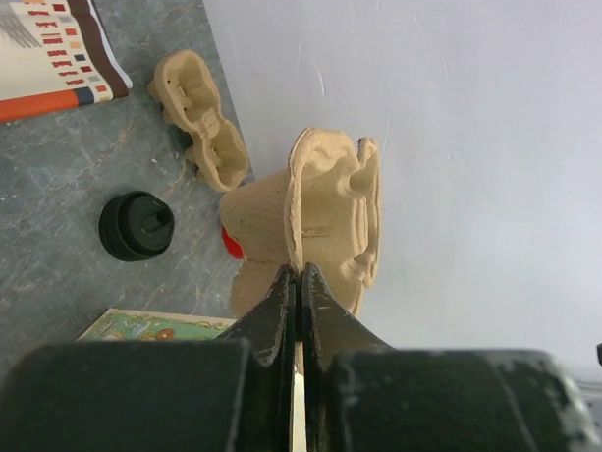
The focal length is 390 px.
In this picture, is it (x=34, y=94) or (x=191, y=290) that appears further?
(x=191, y=290)

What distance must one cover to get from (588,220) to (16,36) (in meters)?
0.828

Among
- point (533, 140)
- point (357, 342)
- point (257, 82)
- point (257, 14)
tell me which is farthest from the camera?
point (257, 82)

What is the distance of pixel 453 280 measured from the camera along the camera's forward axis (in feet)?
2.511

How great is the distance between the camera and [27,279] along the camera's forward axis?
1.313ft

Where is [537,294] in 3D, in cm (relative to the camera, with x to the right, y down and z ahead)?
(44.4, 12.8, 71.2)

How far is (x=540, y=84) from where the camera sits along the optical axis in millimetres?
567

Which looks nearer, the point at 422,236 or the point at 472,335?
the point at 422,236

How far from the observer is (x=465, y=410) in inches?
1.19

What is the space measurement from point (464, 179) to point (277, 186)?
0.585m

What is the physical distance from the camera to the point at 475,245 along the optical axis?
2.346ft

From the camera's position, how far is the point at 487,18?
1.831ft

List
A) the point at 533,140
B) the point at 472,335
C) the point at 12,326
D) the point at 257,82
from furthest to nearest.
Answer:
the point at 472,335, the point at 257,82, the point at 533,140, the point at 12,326

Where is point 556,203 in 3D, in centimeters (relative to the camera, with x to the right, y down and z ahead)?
(42.6, -3.7, 63.2)

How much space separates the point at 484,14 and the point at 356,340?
63.9 cm

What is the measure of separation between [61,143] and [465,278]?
2.311 feet

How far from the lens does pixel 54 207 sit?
42.8 centimetres

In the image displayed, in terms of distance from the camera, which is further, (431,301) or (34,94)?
(431,301)

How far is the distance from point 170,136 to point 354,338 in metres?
0.571

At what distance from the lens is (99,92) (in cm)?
46.8

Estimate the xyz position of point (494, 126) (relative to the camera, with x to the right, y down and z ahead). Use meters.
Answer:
(0.314, -0.162, 0.616)

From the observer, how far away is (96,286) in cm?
46.7

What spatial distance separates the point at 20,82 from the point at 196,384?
0.491m
